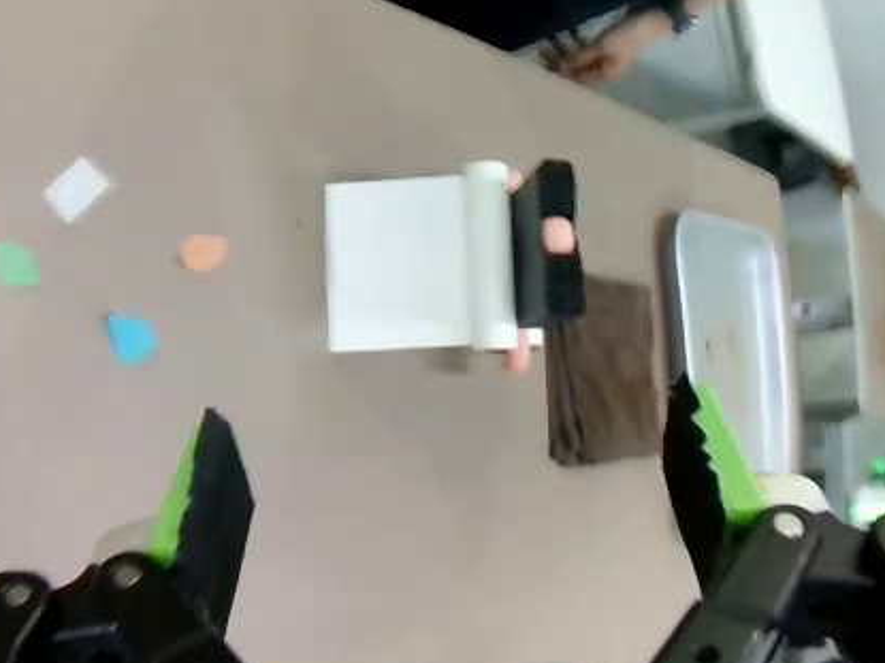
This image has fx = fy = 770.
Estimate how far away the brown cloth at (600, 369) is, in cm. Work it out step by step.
Real size ≈ 16.0 cm
Endpoints: (594, 277), (607, 460)
Size in the image = √((607 − 594)² + (460 − 277)²) = 183 px
Depth = focal length × real size ÷ size in the image = 770 × 16.0 ÷ 183 = 67.3 cm
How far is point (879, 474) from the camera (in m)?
2.081
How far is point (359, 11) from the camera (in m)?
0.513
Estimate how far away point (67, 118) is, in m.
0.353
